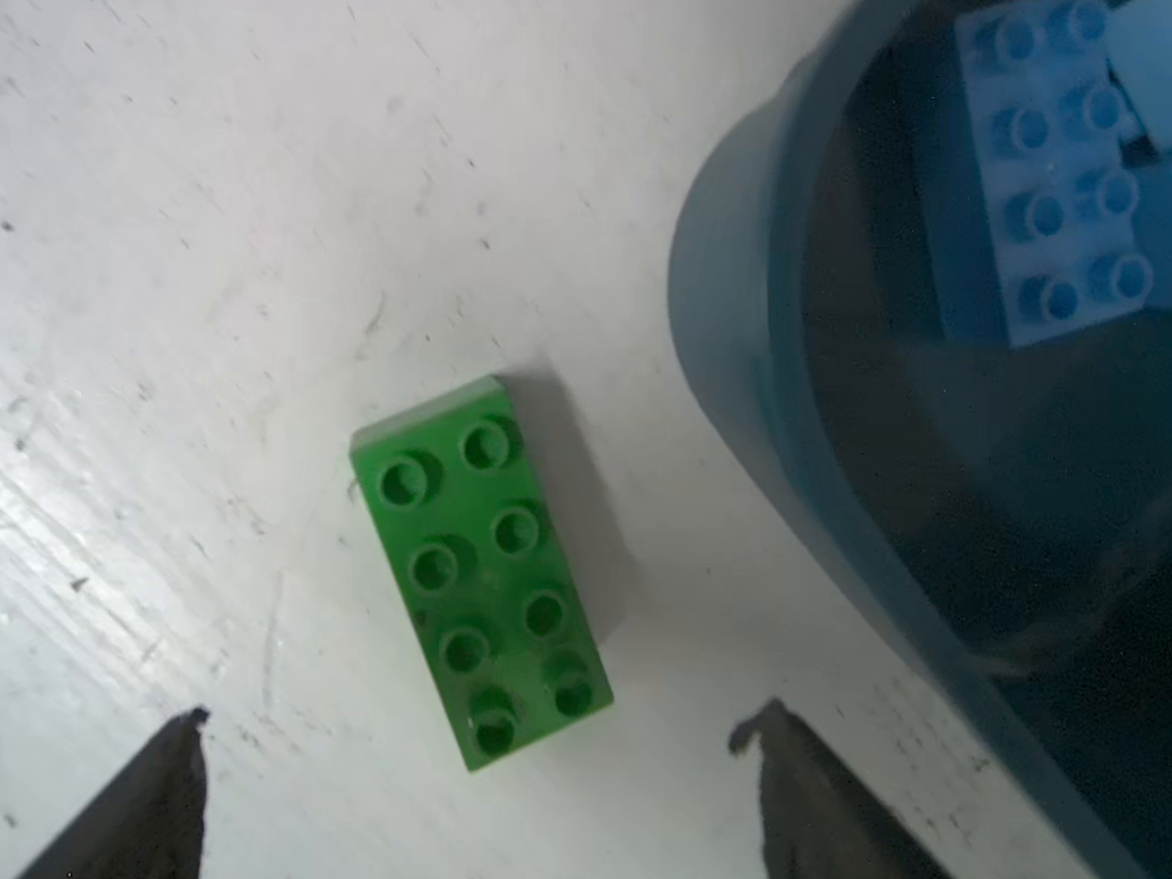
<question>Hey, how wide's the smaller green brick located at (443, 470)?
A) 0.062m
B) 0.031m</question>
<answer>B) 0.031m</answer>
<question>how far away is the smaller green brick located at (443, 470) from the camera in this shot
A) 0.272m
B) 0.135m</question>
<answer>B) 0.135m</answer>
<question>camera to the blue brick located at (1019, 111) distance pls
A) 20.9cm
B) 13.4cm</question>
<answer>B) 13.4cm</answer>
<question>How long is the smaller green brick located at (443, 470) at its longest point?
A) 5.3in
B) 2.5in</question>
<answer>B) 2.5in</answer>
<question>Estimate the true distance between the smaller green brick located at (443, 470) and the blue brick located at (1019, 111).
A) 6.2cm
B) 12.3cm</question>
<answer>B) 12.3cm</answer>
